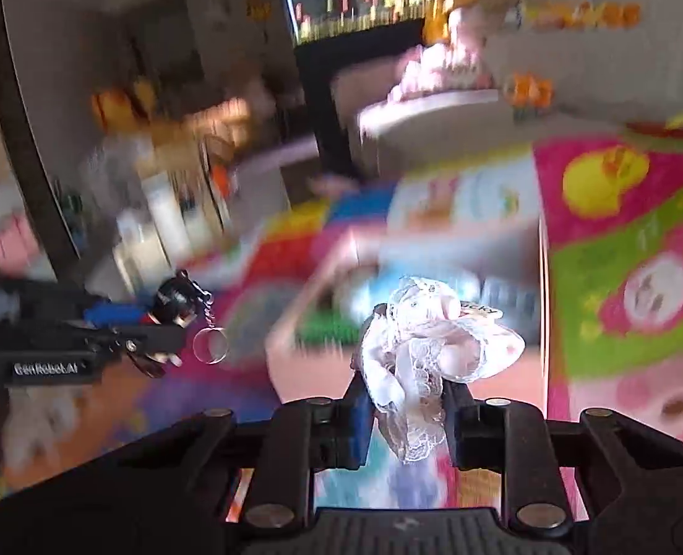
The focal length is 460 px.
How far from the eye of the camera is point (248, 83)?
369.0 cm

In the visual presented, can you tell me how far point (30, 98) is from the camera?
267.5 centimetres

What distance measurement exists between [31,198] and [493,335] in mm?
3234

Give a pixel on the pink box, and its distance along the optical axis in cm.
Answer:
[313, 367], 32.0 cm

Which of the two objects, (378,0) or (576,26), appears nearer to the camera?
(576,26)

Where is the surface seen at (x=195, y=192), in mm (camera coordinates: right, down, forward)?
(-370, -210, 1107)

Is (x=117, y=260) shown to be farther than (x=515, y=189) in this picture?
Yes

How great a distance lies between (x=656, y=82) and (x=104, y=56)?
4784 mm

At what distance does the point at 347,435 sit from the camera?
96 mm

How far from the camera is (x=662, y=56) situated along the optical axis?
867 millimetres

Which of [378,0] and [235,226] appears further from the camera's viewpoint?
[378,0]

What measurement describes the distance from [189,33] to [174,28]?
0.641 ft

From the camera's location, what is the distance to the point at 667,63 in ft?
2.81

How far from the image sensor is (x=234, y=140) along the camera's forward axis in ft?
7.49

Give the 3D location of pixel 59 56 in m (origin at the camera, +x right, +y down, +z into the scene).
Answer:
(-2.521, -1.853, 3.112)

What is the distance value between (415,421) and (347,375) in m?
0.19

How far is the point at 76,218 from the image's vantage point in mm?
3047

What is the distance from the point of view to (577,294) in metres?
0.38
